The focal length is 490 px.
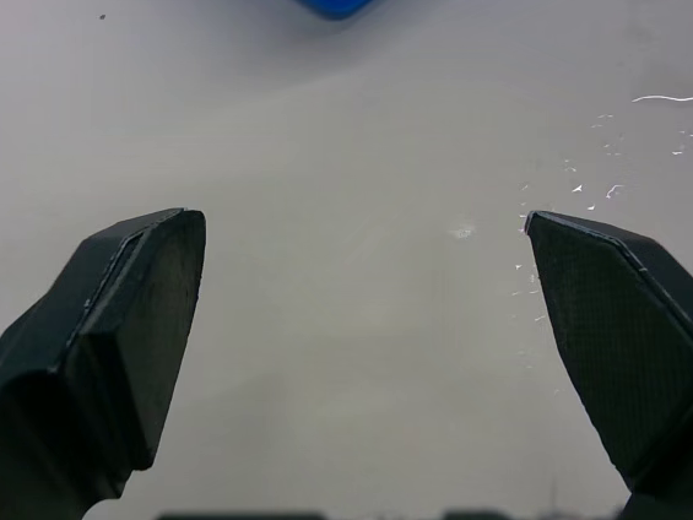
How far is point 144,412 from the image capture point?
0.215 feet

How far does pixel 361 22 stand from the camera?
21.3 cm

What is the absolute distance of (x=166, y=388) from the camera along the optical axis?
75 millimetres

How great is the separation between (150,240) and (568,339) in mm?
74

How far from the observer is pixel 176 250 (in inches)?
3.12

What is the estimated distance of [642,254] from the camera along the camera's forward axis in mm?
66

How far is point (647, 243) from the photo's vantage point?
0.222 feet

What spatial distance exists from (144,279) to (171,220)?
1.7cm

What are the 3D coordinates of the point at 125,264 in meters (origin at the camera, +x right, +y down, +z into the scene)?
(-0.030, 0.001, 0.065)

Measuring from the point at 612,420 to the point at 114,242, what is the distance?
0.079 m

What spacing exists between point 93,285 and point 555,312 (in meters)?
0.070

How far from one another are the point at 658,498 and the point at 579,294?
0.028 m

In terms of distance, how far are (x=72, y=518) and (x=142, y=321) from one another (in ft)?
0.085

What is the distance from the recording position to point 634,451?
6.8 centimetres

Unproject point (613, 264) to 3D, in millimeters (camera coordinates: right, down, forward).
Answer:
(37, 1, 66)

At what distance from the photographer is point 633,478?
0.067 m

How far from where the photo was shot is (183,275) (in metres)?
0.085

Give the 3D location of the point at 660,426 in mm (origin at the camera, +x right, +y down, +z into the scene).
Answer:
(42, 22, 64)
